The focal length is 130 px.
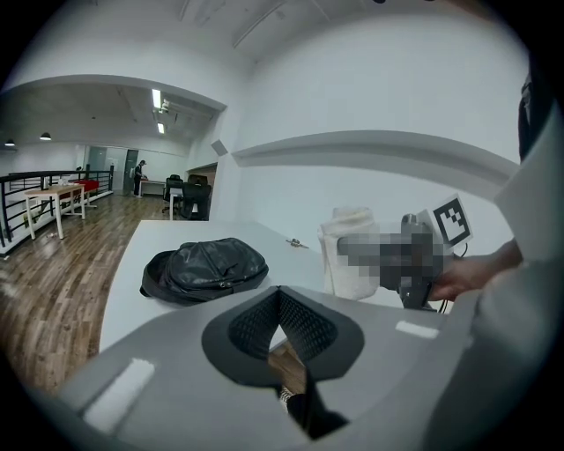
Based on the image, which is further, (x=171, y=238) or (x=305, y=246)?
(x=305, y=246)

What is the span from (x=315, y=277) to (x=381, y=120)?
31.81 inches

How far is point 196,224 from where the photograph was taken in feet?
2.792

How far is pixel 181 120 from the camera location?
133.94 inches

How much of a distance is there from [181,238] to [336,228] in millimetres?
725

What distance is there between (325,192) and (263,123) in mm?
905

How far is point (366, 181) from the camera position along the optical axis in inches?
25.65

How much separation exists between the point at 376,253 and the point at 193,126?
6268 mm

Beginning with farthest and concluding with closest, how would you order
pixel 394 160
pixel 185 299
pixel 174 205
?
pixel 174 205, pixel 394 160, pixel 185 299

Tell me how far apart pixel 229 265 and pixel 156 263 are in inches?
9.33

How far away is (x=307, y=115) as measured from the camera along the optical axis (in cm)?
73.9

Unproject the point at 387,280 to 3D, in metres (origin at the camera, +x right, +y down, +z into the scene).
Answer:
(0.167, 0.089, 0.160)

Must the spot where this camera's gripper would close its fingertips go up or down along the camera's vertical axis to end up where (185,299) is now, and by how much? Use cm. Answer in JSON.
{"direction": "down", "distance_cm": 12.5}

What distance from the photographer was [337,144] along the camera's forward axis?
752 mm

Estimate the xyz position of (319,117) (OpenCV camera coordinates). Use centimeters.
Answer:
(25.6, -65.0, 67.6)

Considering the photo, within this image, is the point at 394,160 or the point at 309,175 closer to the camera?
the point at 394,160

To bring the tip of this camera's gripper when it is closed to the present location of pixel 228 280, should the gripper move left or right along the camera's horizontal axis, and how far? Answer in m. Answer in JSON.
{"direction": "left", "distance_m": 0.139}

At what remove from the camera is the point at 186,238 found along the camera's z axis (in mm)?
620

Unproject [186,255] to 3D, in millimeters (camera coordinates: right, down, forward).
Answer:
(-311, 110, 394)

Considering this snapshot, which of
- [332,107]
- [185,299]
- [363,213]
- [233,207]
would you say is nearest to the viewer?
[363,213]

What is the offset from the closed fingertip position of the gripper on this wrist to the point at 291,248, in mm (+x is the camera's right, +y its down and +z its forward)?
(77, 116, 734)

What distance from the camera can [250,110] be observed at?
4.202 feet

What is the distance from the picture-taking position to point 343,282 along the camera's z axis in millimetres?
177

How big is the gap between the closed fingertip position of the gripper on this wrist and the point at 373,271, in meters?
0.144

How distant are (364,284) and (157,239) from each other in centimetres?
80.5

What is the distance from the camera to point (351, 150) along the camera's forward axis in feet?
2.293

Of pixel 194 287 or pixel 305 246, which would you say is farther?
pixel 305 246
